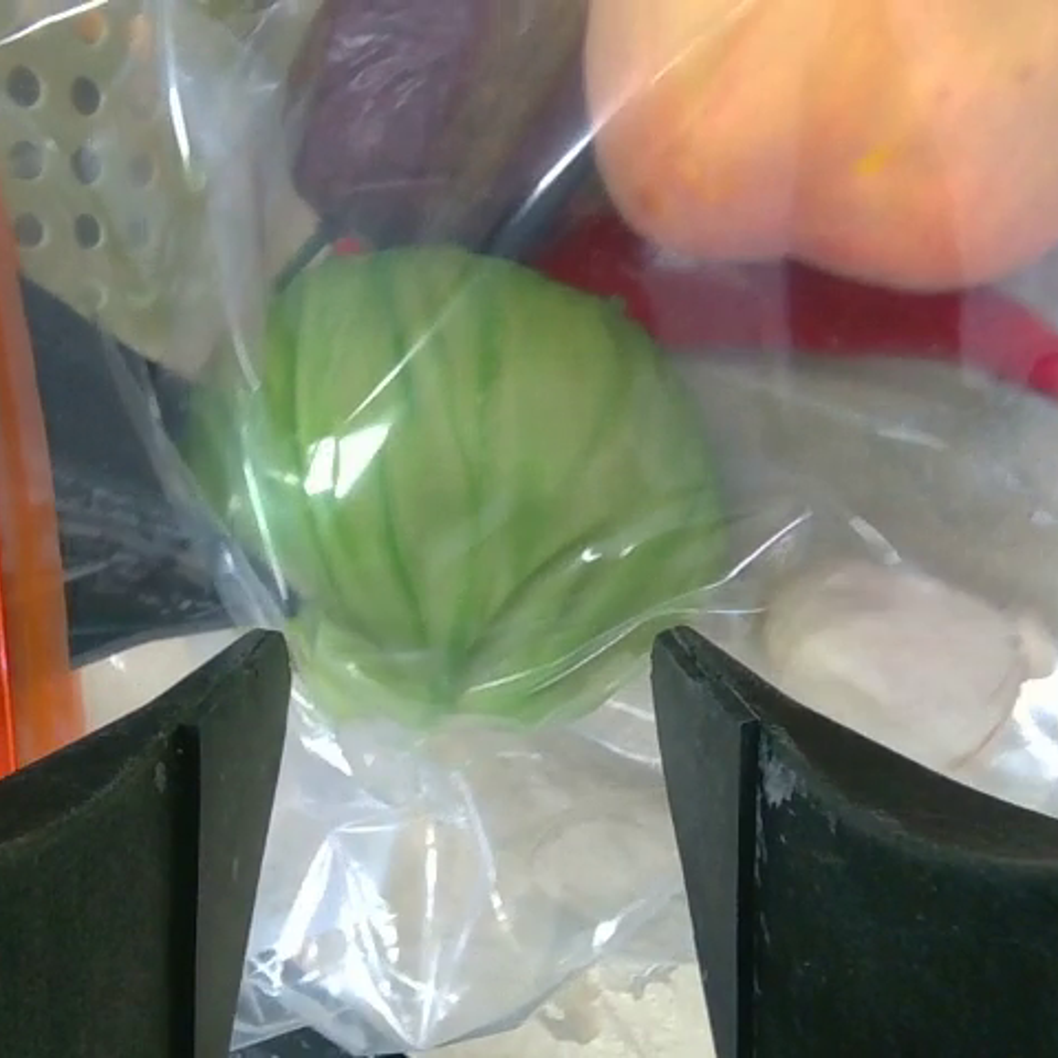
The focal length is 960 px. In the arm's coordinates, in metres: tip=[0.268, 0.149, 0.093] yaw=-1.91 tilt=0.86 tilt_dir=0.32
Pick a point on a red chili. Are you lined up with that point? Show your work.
Red chili: at (710, 307)
Going straight down, the gripper lands at: (477, 638)
Gap right in the picture ≈ 0.012 m
Gap up in the picture ≈ 0.051 m
Picture right, in the arm's axes = (cos(yaw), sin(yaw)) = (cos(-1.91), sin(-1.91)) = (-0.333, -0.943)
Picture up, in the arm's axes = (-sin(yaw), cos(yaw)) = (0.943, -0.333)
Move = gap right · picture right + gap up · picture up = 0.012 · (-0.333, -0.943) + 0.051 · (0.943, -0.333) = (0.044, -0.028) m
Goal = tip + move = (0.268, 0.149) + (0.044, -0.028) = (0.312, 0.121) m
Length of the move = √(0.044² + (-0.028)²) = 0.052 m
Lined up (within 0.02 m)? 0.052 ≥ 0.02, so no
